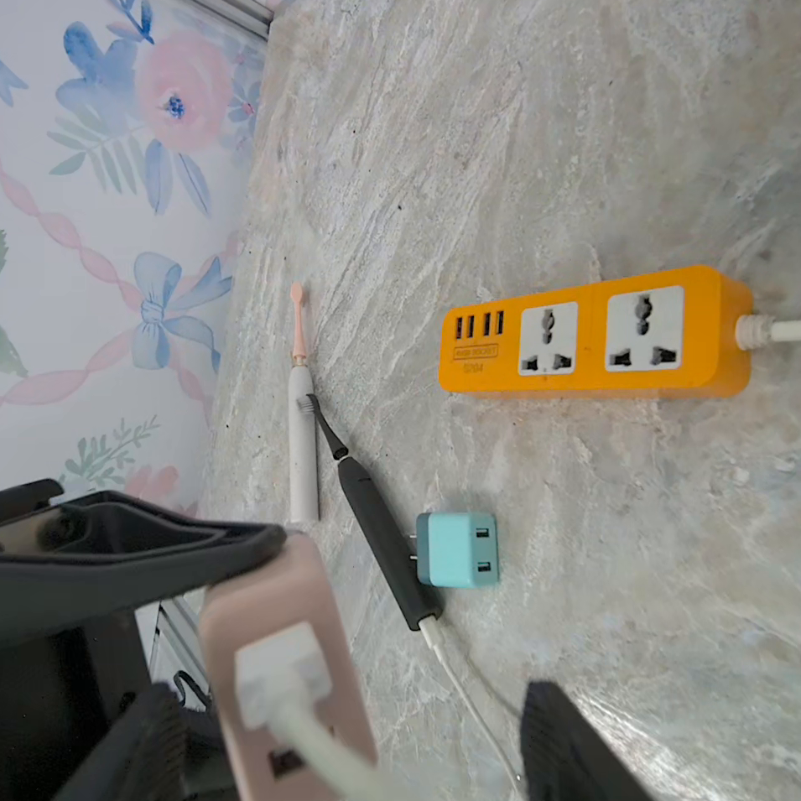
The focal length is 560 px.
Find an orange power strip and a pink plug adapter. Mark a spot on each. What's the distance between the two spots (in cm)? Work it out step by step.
Orange power strip: at (631, 335), depth ~ 25.6 cm
Pink plug adapter: at (278, 597), depth ~ 10.6 cm
Difference in the image plane ~ 15.1 cm
Depth difference = 25.6 - 10.6 = 15.0 cm
Total distance = sqrt(difference in the image plane**2 + depth difference**2) = sqrt(15.1**2 + 15.0**2) = 21.3 cm
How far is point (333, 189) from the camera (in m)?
0.546
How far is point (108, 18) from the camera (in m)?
0.682
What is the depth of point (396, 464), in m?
0.424
